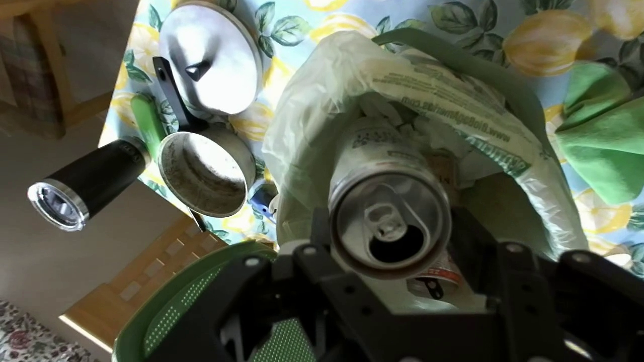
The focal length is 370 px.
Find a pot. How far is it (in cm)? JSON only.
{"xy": [206, 173], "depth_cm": 67.6}
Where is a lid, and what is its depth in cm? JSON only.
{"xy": [212, 61], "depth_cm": 51.3}
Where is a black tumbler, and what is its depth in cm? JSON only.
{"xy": [91, 181], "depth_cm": 58.8}
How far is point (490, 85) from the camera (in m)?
0.36
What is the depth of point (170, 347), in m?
0.08
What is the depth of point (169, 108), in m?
0.62
